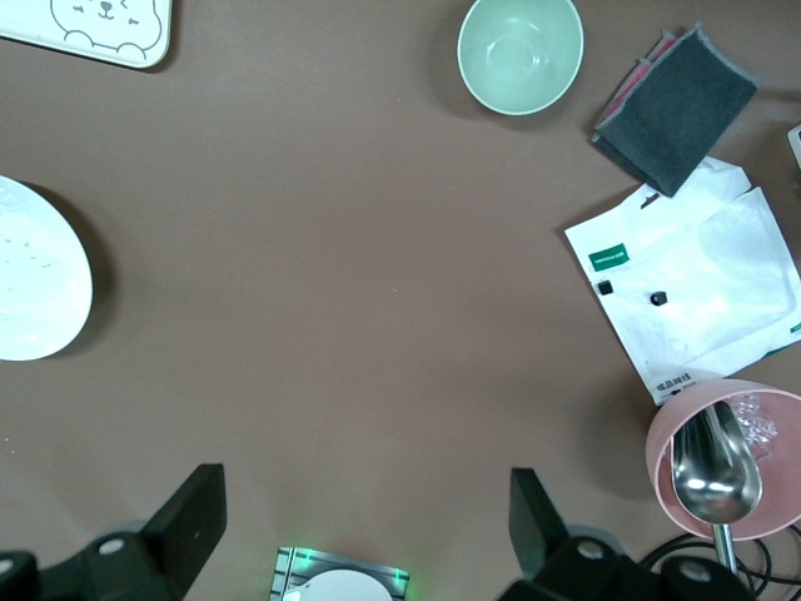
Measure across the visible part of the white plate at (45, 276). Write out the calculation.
Real size: about 18.7 cm
Edges: (46, 200), (46, 356)
Size in pixels = 356 - 200 = 156 px
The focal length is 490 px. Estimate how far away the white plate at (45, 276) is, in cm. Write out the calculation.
Depth = focal length * real size / size in pixels = 490 * 18.7 / 156 = 58.7 cm
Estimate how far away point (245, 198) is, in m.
0.560
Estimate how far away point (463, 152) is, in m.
0.540
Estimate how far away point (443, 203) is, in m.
0.556
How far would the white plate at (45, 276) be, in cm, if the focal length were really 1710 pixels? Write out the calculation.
Depth = focal length * real size / size in pixels = 1710 * 18.7 / 156 = 205.0 cm
